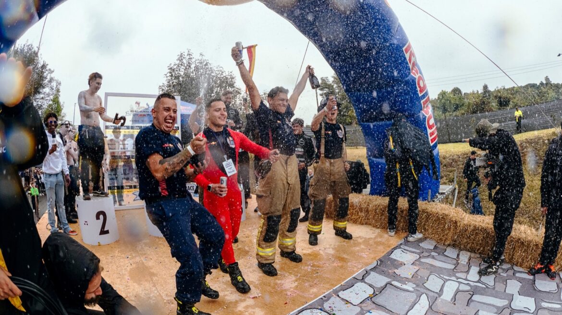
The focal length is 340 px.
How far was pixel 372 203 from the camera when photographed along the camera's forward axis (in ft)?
18.4

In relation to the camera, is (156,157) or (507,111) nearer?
(156,157)

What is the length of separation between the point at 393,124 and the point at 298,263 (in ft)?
8.20

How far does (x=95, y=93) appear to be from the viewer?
504 centimetres

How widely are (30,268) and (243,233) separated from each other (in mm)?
3888

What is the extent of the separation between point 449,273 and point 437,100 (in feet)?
127

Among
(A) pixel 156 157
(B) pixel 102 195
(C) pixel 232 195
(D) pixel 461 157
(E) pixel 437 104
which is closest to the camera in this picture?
(A) pixel 156 157

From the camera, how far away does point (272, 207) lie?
12.2 ft

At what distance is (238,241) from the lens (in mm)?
4918

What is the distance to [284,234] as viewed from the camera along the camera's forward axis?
4.17m

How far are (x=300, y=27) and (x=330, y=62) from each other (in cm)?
79

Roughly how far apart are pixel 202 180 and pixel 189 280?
3.04 ft

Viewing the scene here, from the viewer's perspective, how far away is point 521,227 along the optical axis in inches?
181

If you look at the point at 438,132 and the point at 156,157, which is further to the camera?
the point at 438,132

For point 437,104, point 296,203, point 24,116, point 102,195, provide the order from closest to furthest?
point 24,116
point 296,203
point 102,195
point 437,104

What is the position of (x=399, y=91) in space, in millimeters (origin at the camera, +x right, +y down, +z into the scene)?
(1920, -1071, 5445)

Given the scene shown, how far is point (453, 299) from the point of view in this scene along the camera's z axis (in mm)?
3451

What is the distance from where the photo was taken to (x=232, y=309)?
304cm

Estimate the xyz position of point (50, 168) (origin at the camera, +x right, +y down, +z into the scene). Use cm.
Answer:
(-321, 15, 470)

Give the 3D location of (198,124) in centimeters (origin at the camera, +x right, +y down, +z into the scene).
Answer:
(-129, -52, 527)

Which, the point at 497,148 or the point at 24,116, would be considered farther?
the point at 497,148

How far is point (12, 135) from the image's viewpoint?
158cm

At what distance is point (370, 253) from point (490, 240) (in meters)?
1.59
